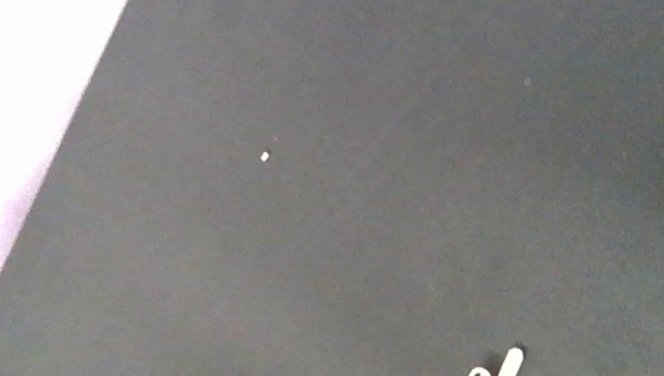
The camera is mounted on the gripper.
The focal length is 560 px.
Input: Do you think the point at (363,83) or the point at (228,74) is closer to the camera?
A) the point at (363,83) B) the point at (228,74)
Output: A
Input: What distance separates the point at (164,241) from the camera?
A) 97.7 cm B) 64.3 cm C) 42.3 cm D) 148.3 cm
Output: C
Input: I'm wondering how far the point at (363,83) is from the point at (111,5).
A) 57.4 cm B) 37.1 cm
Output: B
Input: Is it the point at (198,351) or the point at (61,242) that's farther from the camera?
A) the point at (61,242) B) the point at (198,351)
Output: A
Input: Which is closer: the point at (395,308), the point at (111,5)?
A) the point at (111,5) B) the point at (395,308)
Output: B
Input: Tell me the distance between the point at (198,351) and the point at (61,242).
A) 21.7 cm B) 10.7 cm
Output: A
